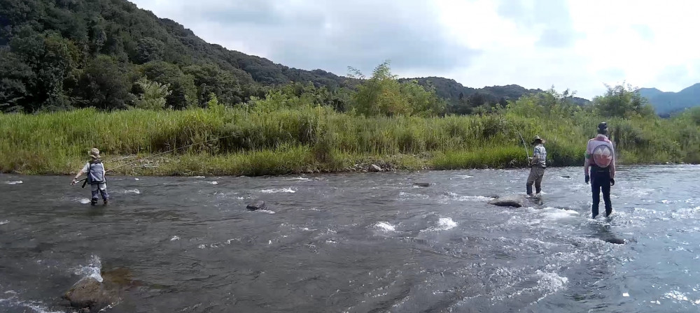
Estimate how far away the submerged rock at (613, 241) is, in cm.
745.3
